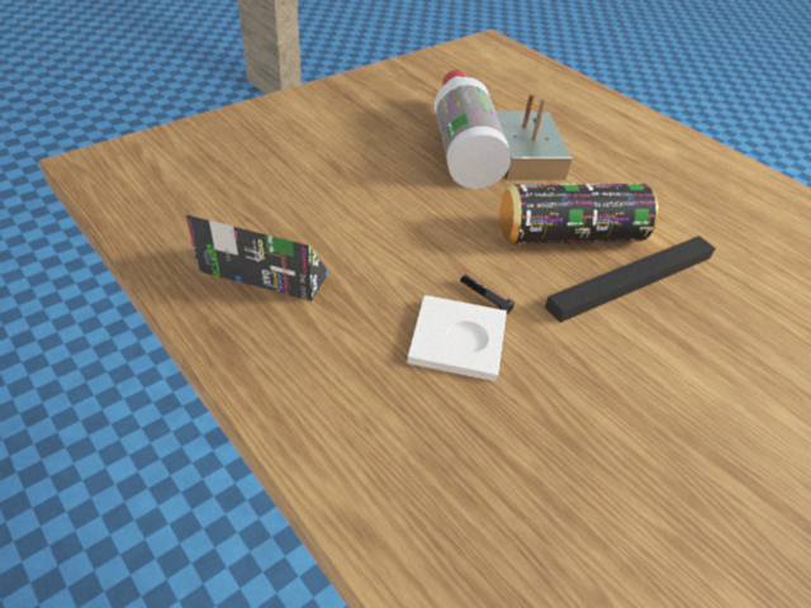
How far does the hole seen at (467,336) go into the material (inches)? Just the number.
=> 0.2
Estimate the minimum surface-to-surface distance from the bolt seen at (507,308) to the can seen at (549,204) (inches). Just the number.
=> 2.4
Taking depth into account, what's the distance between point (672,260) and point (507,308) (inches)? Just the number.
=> 6.6
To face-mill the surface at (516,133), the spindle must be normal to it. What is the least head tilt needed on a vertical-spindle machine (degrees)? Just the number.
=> 1
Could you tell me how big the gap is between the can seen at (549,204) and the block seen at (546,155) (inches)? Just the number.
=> 2.5
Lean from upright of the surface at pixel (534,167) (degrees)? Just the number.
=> 0
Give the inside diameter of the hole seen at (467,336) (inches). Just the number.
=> 1.3
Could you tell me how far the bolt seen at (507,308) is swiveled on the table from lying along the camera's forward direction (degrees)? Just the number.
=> 51
